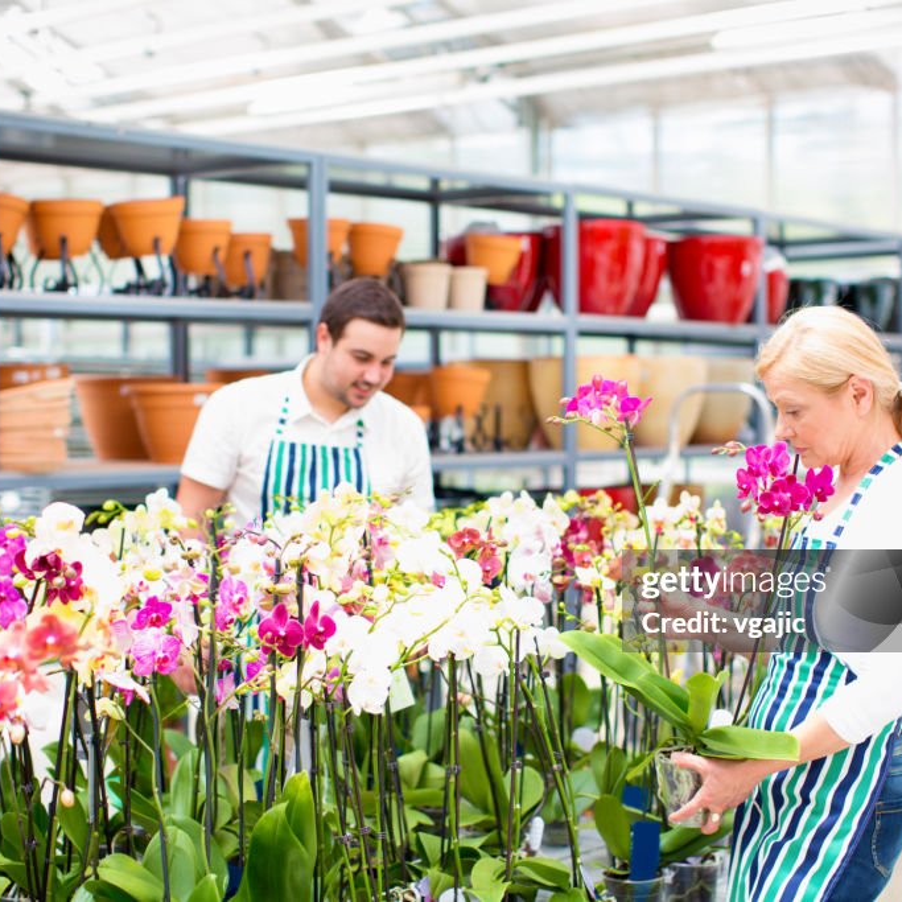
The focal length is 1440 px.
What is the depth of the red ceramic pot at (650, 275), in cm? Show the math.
Endpoints: (659, 235), (641, 317)
True span ≈ 28.7 cm
Span in the image = √((659 − 641)² + (317 − 235)²) = 84 px
Depth = focal length × true span ÷ span in the image = 1440 × 28.7 ÷ 84 = 492.0 cm
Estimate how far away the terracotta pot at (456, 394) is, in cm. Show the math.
Endpoints: (429, 384), (490, 384)
True span ≈ 18.5 cm
Span in the image = 490 − 429 = 61 px
Depth = focal length × true span ÷ span in the image = 1440 × 18.5 ÷ 61 = 436.7 cm
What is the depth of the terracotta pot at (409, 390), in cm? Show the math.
Endpoints: (383, 389), (429, 388)
True span ≈ 14.2 cm
Span in the image = √((429 − 383)² + (389 − 388)²) = 46 px
Depth = focal length × true span ÷ span in the image = 1440 × 14.2 ÷ 46 = 444.5 cm
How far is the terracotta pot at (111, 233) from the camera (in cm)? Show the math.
Endpoints: (106, 206), (125, 258)
True span ≈ 14.6 cm
Span in the image = √((125 − 106)² + (258 − 206)²) = 55 px
Depth = focal length × true span ÷ span in the image = 1440 × 14.6 ÷ 55 = 382.3 cm
